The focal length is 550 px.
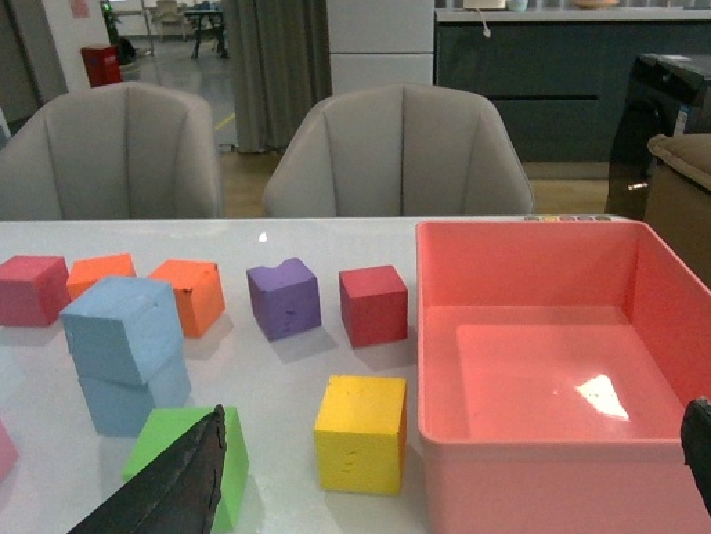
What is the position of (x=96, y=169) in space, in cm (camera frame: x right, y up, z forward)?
(-52.8, 19.8, 116.1)

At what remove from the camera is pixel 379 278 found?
0.570 meters

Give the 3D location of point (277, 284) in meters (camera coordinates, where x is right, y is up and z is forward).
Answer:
(-0.079, -0.018, 0.570)

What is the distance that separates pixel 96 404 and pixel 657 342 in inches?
20.07

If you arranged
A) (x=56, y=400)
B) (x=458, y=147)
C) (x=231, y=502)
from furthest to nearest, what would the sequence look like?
1. (x=458, y=147)
2. (x=56, y=400)
3. (x=231, y=502)

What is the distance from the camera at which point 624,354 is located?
530mm

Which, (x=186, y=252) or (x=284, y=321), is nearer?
(x=284, y=321)

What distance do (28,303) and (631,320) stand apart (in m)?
0.660

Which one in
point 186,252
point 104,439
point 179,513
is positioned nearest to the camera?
point 179,513

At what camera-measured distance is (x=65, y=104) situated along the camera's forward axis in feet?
3.830

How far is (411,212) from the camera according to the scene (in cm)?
109.5

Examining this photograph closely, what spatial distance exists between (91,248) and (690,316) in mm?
784

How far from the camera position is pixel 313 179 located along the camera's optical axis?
3.438ft

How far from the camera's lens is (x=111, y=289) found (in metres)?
0.435

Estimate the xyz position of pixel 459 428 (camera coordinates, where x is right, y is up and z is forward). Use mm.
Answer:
(89, -137, 458)

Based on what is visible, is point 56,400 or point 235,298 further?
point 235,298

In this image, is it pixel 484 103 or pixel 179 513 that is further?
pixel 484 103

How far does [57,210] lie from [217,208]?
0.375 meters

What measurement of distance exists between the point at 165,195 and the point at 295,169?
0.294m

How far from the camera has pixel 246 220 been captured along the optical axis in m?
0.894

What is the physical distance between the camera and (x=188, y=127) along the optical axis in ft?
3.587

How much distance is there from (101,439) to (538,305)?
46.0 cm

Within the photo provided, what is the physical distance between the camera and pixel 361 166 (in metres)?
1.083
